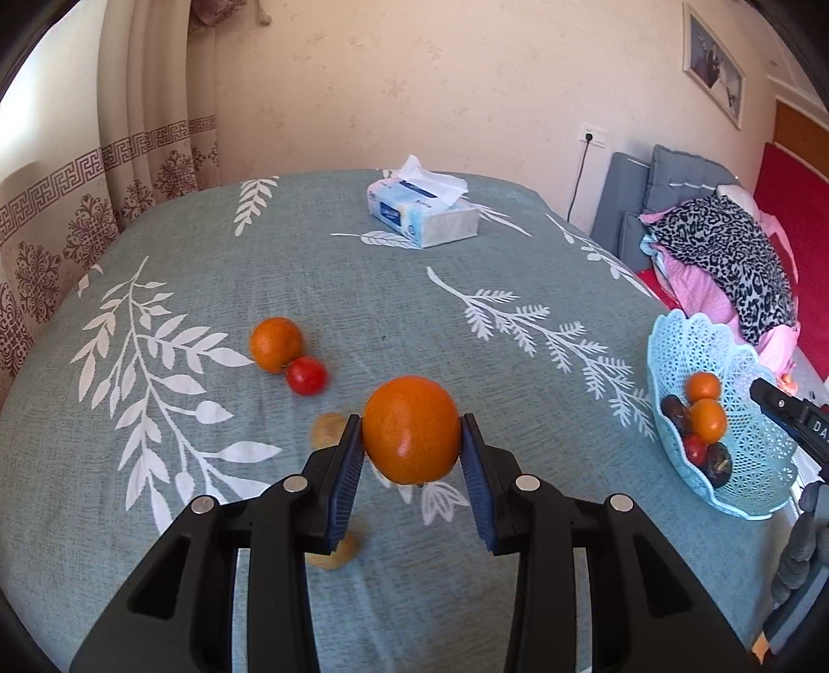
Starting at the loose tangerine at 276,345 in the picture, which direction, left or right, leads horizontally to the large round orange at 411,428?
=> Right
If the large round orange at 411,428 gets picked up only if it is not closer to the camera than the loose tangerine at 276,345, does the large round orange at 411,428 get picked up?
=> No
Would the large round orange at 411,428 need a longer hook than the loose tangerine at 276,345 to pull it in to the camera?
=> No
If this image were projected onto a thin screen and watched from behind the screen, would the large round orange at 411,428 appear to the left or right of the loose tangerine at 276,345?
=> Left
